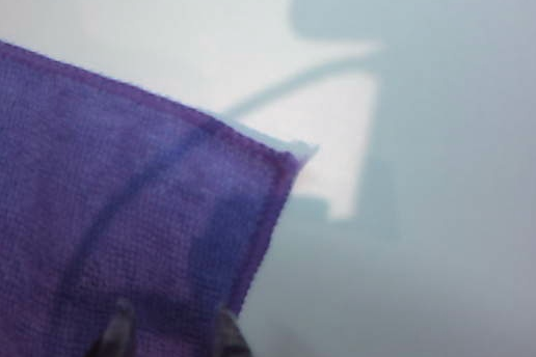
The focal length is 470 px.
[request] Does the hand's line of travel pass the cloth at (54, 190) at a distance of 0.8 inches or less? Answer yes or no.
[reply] No.
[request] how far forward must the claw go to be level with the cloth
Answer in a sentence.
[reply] Along the tool axis, the cloth sits beyond the tool tip by 2 inches.
